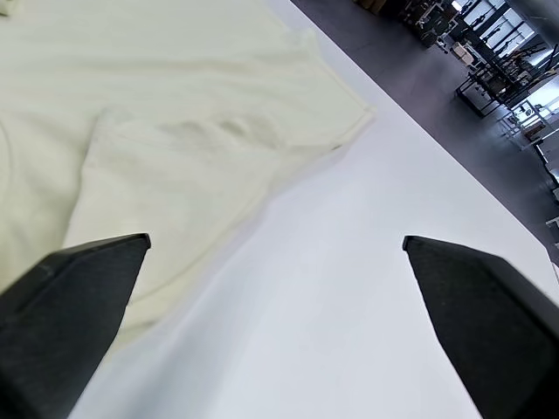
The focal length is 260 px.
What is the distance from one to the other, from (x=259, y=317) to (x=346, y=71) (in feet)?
1.475

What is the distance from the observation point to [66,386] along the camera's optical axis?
0.062 meters

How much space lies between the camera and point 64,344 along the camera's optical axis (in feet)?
0.200

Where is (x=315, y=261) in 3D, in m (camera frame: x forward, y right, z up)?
(0.229, 0.032, -0.032)

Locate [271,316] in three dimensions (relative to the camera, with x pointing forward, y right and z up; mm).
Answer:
(186, -5, -64)

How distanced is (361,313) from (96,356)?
192mm

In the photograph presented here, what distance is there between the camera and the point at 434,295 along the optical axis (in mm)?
84

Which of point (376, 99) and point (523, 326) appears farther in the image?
point (376, 99)

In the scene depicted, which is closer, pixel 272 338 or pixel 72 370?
pixel 72 370

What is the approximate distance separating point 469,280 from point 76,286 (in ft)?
0.322

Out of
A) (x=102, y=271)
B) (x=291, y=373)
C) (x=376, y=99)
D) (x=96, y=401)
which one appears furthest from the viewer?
(x=376, y=99)

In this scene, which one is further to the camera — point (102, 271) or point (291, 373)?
point (291, 373)

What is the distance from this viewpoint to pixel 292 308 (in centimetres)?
19.6

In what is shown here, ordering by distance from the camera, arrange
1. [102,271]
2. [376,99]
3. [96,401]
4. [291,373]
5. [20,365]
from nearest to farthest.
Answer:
[20,365] → [102,271] → [96,401] → [291,373] → [376,99]

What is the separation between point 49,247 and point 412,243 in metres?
0.180

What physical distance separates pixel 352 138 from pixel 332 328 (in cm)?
25.9

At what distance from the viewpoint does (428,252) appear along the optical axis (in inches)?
3.47

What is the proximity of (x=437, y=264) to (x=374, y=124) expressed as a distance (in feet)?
1.240

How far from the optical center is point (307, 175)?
28.4 cm

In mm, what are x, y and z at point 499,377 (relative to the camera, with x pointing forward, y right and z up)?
(58, 48, -34)

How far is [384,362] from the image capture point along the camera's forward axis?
20.7cm

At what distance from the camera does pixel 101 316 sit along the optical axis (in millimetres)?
76

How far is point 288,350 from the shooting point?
0.179 m
